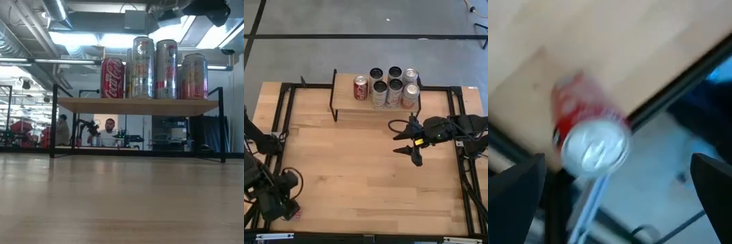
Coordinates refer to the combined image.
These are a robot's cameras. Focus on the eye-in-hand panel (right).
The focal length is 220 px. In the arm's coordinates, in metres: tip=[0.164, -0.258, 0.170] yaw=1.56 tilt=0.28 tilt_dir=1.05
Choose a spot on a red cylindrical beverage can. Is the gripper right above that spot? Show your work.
Red cylindrical beverage can: at (583, 134)
Spot straight below the gripper: (580, 96)
Error right in the picture ~ -0.004 m
Error up in the picture ~ -0.021 m
Picture right, in the arm's axes = (cos(yaw), sin(yaw)) = (cos(1.56), sin(1.56)) = (0.011, 1.000)
Picture up, in the arm's axes = (-sin(yaw), cos(yaw)) = (-1.000, 0.011)
Move = error right * picture right + error up * picture up = -0.004 * (0.011, 1.000) + (-0.021) * (-1.000, 0.011) = (0.021, -0.004) m
New position = tip + move = (0.164, -0.258) + (0.021, -0.004) = (0.185, -0.262) m
Distance to move = sqrt(0.021**2 + (-0.004)**2) = 0.021 m
Lined up (within 0.02 m)? 0.021 >= 0.02, so no
